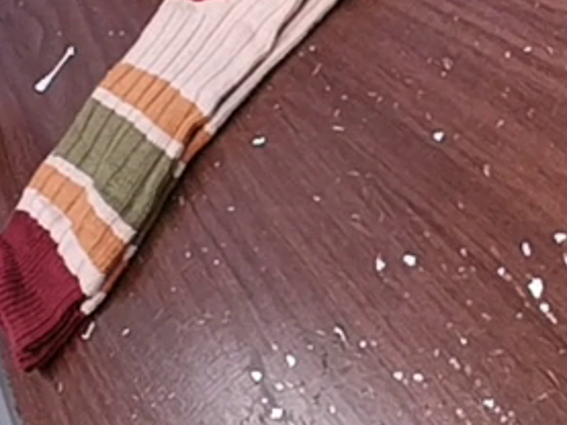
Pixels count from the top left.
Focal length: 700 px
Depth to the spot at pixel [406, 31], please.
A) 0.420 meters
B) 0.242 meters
B
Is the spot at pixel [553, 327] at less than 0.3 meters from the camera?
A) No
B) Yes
B
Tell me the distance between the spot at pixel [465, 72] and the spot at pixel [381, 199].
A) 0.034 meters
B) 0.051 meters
B
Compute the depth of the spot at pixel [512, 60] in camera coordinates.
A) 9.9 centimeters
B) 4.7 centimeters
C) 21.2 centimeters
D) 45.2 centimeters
C
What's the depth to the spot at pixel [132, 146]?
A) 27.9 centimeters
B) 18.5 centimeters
A
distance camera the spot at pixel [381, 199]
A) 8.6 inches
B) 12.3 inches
A
